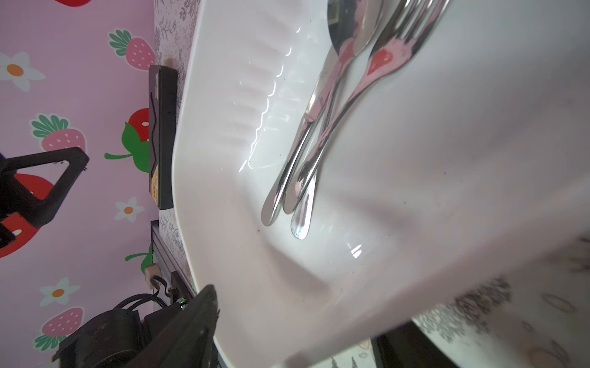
Figure out whether pixel [513, 303] or pixel [357, 68] is nearer the camera.
Answer:
pixel [513, 303]
Figure out whether pixel [516, 348] or pixel [46, 35] is nearer the camera.
Answer:
pixel [516, 348]
Figure out whether pixel [418, 70] or pixel [509, 35] is nearer the camera.
Answer:
pixel [509, 35]
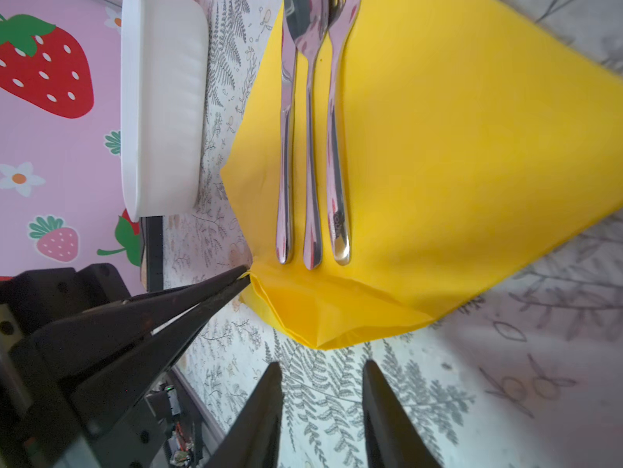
Figure out whether pixel [146, 327] or pixel [25, 234] is nearer the camera.
Answer:
pixel [146, 327]
Figure out whether pixel [92, 125] or pixel [153, 131] is nearer the camera.
Answer:
pixel [153, 131]
Figure out whether pixel [44, 48] or pixel [352, 62] is nearer the camera.
Answer:
pixel [352, 62]
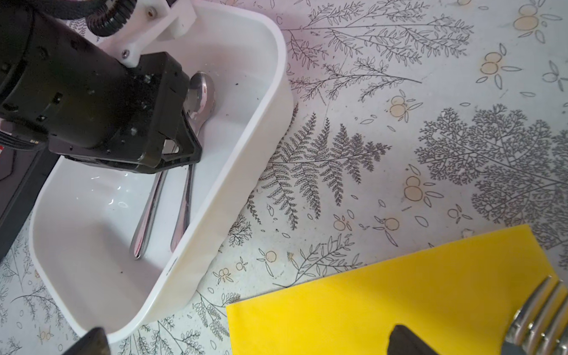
Figure out whether pixel [321, 58] or pixel [254, 324] is nearer the camera.
Answer:
pixel [254, 324]
Figure out whether pixel [116, 75] or pixel [365, 264] is nearer the camera.
Answer:
pixel [116, 75]
